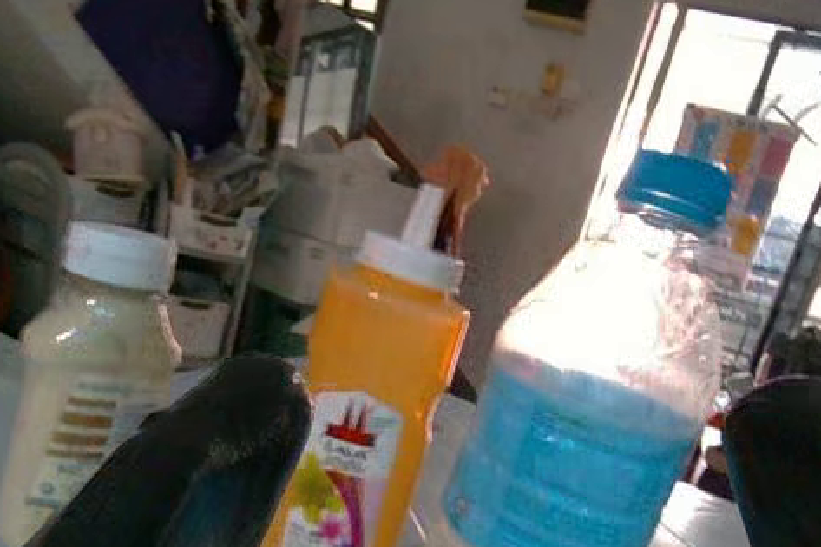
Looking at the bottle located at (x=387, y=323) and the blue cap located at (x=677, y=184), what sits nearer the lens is the blue cap.
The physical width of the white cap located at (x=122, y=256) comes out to 2.1 cm.
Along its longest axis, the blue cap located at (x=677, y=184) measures 2.7 cm.
